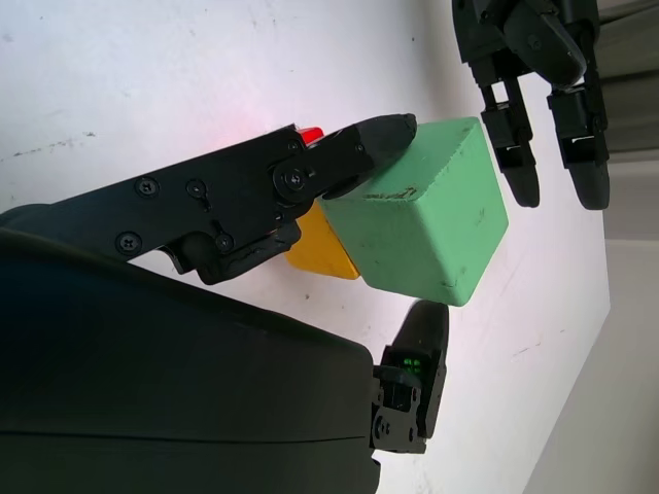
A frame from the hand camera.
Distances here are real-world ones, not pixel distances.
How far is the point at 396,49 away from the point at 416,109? 5.2 cm
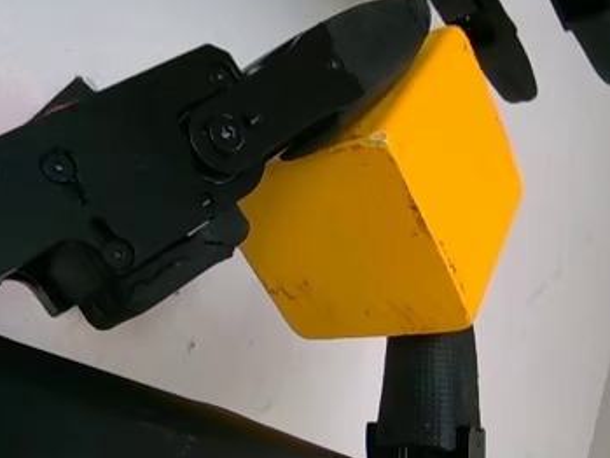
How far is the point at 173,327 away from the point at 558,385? 47.8 cm
